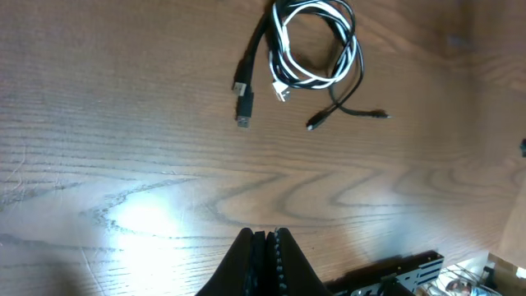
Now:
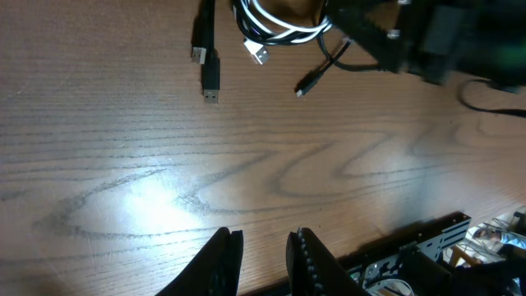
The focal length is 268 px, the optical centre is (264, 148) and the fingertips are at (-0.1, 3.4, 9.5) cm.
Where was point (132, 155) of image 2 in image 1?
[171, 163]
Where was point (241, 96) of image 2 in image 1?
[264, 125]
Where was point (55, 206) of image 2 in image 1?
[100, 200]
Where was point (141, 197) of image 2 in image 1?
[171, 201]
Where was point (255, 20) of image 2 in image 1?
[286, 67]
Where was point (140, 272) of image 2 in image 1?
[155, 272]
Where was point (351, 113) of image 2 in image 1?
[348, 150]
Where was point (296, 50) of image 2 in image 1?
[311, 94]
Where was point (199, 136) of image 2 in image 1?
[226, 153]
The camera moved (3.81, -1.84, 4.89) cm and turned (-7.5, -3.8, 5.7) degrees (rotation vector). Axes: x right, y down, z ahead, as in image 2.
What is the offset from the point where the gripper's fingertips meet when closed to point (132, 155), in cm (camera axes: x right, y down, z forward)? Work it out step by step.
Same point in image 1: (171, 163)
Lens distortion: small
With the camera's turn undone = (171, 163) rotated by (7.5, 3.8, -5.7) degrees = (191, 136)
Shift in x = 191 − 132 = 59 px
Pixels from centre = 191 − 264 = -73 px
Depth = (focal length × move right − pixels from centre × move ahead) / shift = (268 × 3.81 − (-73) × 4.89) / 59 = (1021.08 − (-356.97)) / 59 = 1378.05 / 59 = 23.4 cm
Right of the camera ≈ -11.7 cm
Down from the camera ≈ 0.6 cm
Offset = (right, down, depth) − fingertips = (-11.7, 0.6, 23.4) − (-0.1, 3.4, 9.5) = (-11.6, -2.8, 13.9) cm
Between the fingers? no
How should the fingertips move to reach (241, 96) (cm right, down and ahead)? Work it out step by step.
Same point in image 1: (264, 125)
Lens distortion: small
With the camera's turn undone = (264, 125) rotated by (7.5, 3.8, -5.7) degrees = (278, 88)
Shift in x = 278 − 241 = 37 px
Pixels from centre = 278 − 264 = 14 px
Depth = (focal length × move right − pixels from centre × move ahead) / shift = (268 × 3.81 − 14 × 4.89) / 37 = (1021.08 − 68.46) / 37 = 952.62 / 37 = 25.7 cm
Right of the camera = (x − centre x) × depth / focal length = (241 − 264) × 25.7 / 268 = -2.2 cm
Down from the camera = (y − centre y) × depth / focal length = (96 − 148) × 25.7 / 268 = -5.0 cm
Offset = (right, down, depth) − fingertips = (-2.2, -5.0, 25.7) − (-0.1, 3.4, 9.5) = (-2.1, -8.4, 16.2) cm
Between the fingers? no
